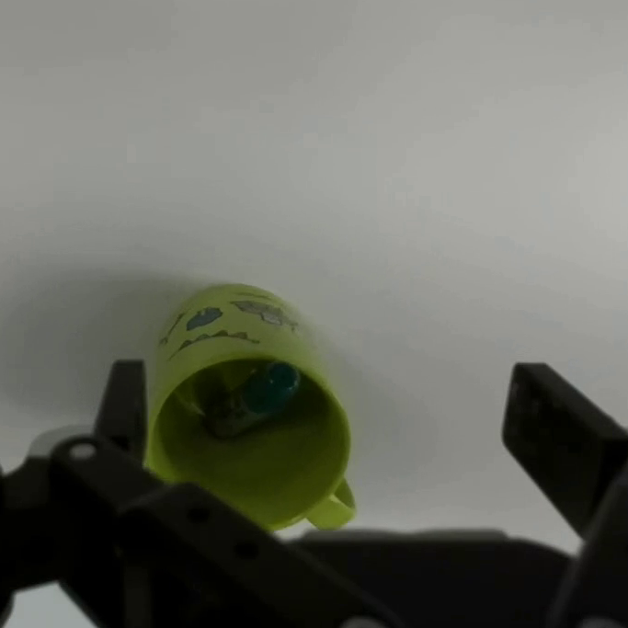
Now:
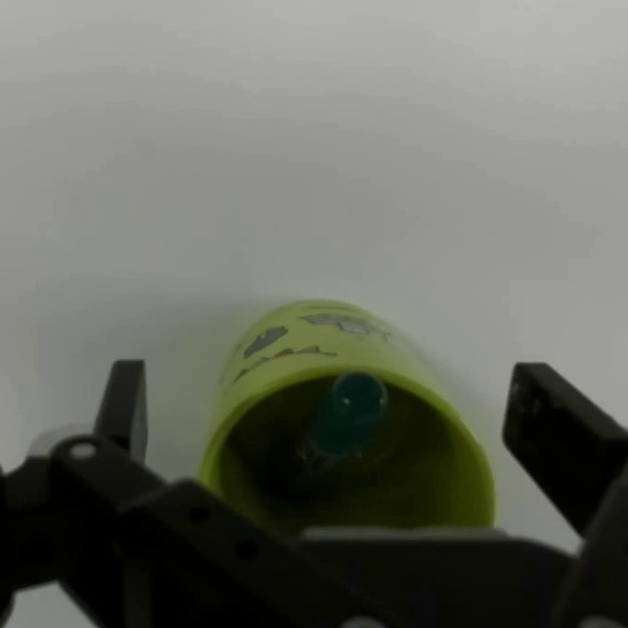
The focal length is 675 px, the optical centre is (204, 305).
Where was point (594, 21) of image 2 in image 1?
[399, 118]
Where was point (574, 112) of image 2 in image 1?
[380, 183]
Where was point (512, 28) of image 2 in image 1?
[341, 116]
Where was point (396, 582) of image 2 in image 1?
on the gripper
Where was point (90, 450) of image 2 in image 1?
on the gripper
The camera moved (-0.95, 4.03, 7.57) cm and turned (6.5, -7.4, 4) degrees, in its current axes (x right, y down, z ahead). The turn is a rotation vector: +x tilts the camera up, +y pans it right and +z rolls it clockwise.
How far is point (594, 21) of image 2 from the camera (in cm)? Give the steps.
Same point in image 1: (399, 118)
Lens distortion: small
Without the rotation = (399, 118) rotated by (-6.5, 7.4, -4) degrees = (480, 175)
Parallax in y = 175 - 21 = 154 px
Pixels from centre = 175 - 305 = -130 px
Depth = (focal length · move down - pixels from centre · move ahead) / parallax = (675 · 4.03 - (-130) · 7.57) / 154 = (2720.25 - (-984.1)) / 154 = 3704.35 / 154 = 24.1 cm
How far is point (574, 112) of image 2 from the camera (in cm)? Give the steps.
Same point in image 1: (380, 183)
Lens distortion: small
Without the rotation = (380, 183) rotated by (-6.5, 7.4, -4) degrees = (467, 242)
Parallax in y = 242 - 112 = 130 px
Pixels from centre = 242 - 305 = -63 px
Depth = (focal length · move down - pixels from centre · move ahead) / parallax = (675 · 4.03 - (-63) · 7.57) / 130 = (2720.25 - (-476.91)) / 130 = 3197.16 / 130 = 24.6 cm
